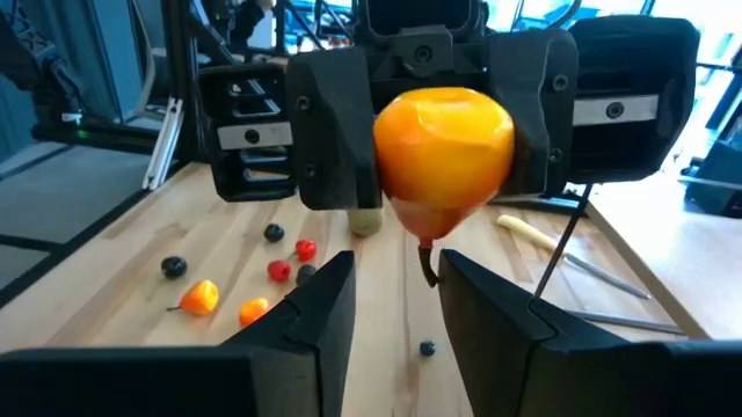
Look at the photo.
need width of the orange fruit at pixel [444, 129]
(Unit: millimetres) Number only. 29
I'd like the distance from the camera to the orange fruit at pixel [444, 129]. (Unit: millimetres) Number only. 71
The dark berry at pixel [174, 265] is how far from the camera? (Unit: millimetres) Number only. 396
